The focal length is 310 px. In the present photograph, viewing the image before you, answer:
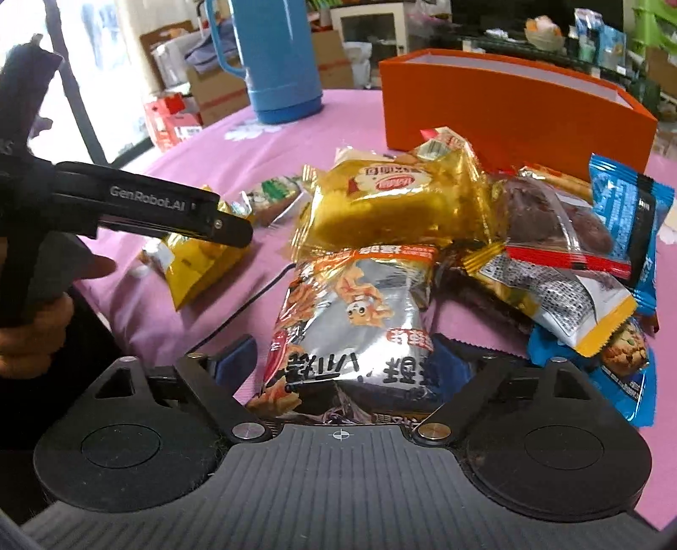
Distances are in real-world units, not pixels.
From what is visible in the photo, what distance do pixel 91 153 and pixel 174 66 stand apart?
0.97 metres

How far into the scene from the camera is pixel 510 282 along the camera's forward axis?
143mm

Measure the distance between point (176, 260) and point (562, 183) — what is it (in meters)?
0.32

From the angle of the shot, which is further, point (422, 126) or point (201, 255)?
point (422, 126)

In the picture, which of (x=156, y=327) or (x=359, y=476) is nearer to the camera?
(x=359, y=476)

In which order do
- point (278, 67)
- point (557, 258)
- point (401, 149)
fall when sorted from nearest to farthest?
1. point (557, 258)
2. point (401, 149)
3. point (278, 67)

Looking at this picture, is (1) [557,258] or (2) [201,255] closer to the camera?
(1) [557,258]

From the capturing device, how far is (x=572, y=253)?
12.0cm

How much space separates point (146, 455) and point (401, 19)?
189.2 centimetres

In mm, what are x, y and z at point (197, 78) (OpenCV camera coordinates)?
(-665, -838, 1123)

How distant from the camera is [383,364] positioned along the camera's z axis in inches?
3.96

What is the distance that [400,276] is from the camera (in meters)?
0.13

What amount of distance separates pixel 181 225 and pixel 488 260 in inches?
6.35

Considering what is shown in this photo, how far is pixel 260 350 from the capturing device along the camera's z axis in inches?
6.98

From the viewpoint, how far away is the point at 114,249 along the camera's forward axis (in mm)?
289

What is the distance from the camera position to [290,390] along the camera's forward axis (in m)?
0.10

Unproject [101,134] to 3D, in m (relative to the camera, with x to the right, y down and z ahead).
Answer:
(-1.840, -0.985, 1.699)

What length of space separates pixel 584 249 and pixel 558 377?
0.08 m

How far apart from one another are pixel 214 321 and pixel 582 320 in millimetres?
212

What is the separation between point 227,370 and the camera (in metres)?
0.10

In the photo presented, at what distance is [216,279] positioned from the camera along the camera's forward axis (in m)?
0.21

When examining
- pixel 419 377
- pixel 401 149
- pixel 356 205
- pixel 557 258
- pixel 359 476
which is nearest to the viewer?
pixel 359 476

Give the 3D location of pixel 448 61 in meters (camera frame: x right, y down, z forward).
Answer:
(0.145, -0.287, 0.361)
